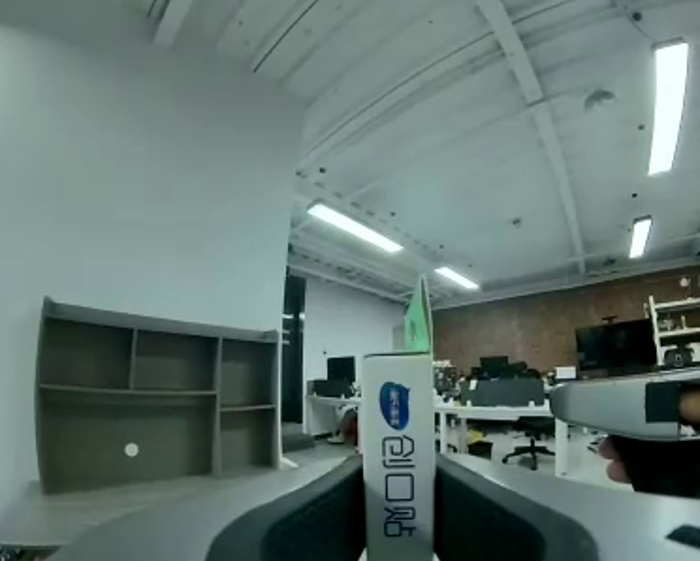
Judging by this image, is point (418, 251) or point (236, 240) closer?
point (236, 240)

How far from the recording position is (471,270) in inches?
175.02

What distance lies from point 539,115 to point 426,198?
1407 millimetres

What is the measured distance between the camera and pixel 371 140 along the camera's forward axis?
2.104 metres

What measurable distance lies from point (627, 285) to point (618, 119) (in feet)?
11.279

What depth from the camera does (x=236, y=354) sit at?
3.767ft

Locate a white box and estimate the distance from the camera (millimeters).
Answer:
(399, 496), 83 millimeters

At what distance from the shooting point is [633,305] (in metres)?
3.243

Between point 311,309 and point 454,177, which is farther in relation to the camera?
point 311,309

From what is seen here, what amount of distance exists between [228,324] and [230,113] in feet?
3.488

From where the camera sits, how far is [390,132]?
202.3cm

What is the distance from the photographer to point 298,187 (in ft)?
8.228

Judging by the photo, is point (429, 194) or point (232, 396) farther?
point (429, 194)

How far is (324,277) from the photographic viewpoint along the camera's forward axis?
4.529 m

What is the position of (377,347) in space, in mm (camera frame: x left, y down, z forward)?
(-508, 1266, 5245)

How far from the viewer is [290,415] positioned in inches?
150.57

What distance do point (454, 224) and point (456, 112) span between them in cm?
161.2

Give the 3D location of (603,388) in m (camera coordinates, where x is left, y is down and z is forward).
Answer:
(-0.117, 0.047, 0.094)
